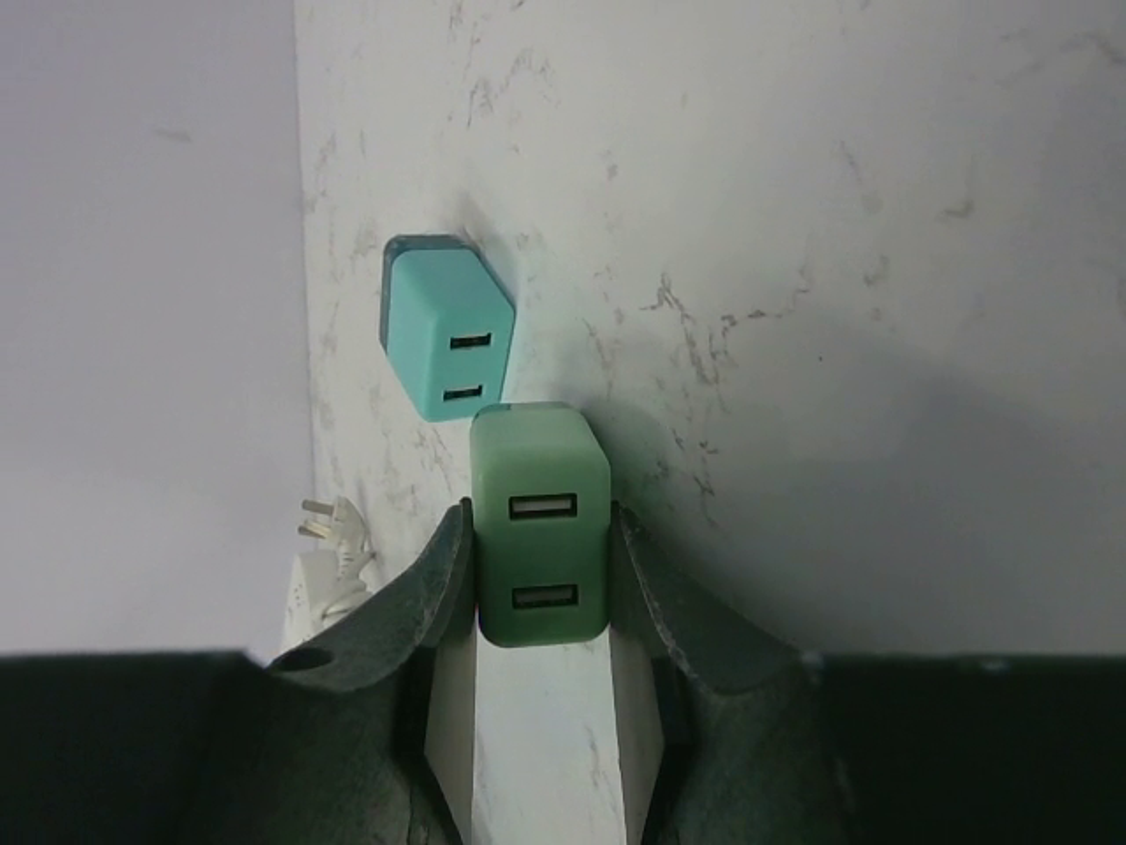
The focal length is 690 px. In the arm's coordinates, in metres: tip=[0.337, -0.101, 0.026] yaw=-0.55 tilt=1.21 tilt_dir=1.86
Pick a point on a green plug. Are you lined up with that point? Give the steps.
Green plug: at (537, 458)
Spot straight below the gripper: (618, 508)
Error right in the picture ≈ 0.018 m, ignoring height (the point only appears left of the landing spot because of the viewpoint)
Error up in the picture ≈ 0.019 m
Picture right, in the arm's axes = (cos(yaw), sin(yaw)) = (cos(-0.55), sin(-0.55)) = (0.853, -0.523)
Picture up, in the arm's axes = (-sin(yaw), cos(yaw)) = (0.523, 0.853)
Move = error right × picture right + error up × picture up = 0.018 × (0.853, -0.523) + 0.019 × (0.523, 0.853) = (0.025, 0.007) m
Target = tip + move = (0.337, -0.101) + (0.025, 0.007) = (0.362, -0.094) m
Distance to move = √(0.025² + 0.007²) = 0.026 m
Lined up (within 0.02 m)? 0.026 ≥ 0.02, so no
